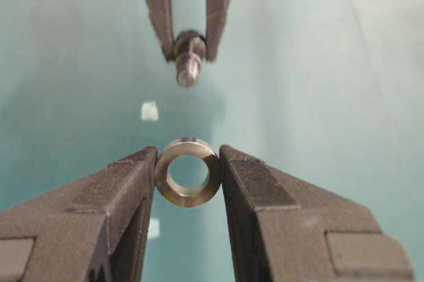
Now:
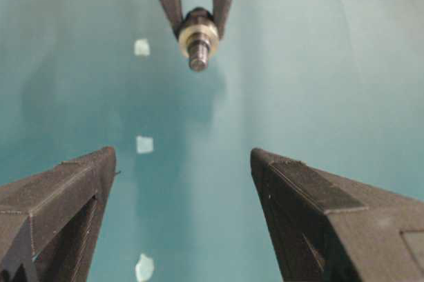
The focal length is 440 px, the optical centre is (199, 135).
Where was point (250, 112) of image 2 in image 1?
hidden
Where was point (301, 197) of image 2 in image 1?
on the gripper
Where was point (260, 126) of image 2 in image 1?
hidden
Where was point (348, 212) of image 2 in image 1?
on the gripper
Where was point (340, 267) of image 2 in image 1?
on the gripper
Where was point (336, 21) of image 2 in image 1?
[362, 69]
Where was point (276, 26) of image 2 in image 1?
[291, 74]
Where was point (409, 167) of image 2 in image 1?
out of view
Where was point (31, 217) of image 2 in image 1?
on the gripper
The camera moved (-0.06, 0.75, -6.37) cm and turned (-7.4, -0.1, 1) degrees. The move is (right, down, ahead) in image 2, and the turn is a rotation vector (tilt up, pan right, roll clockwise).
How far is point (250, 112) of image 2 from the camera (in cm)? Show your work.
In image 1: hidden, so can't triangulate
Depth ≈ 30.8 cm
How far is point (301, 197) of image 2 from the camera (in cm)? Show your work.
In image 1: it moves with the camera, so can't triangulate
Depth ≈ 9.7 cm
